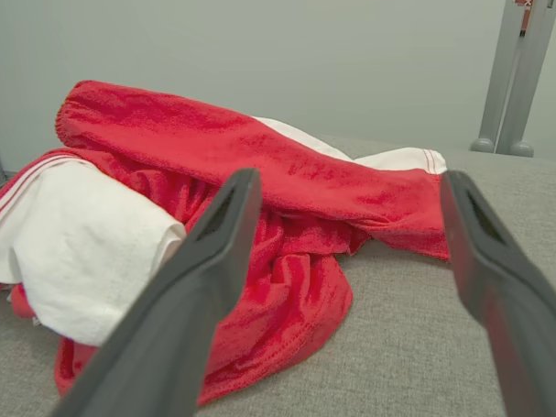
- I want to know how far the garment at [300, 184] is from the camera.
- About 28.4 centimetres.
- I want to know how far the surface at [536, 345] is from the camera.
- About 6.3 centimetres.
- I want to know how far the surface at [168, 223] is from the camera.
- About 21.6 centimetres.
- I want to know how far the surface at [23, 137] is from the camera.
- About 96.8 centimetres.
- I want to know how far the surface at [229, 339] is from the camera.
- About 22.0 centimetres.
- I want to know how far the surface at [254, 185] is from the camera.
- About 10.1 centimetres.
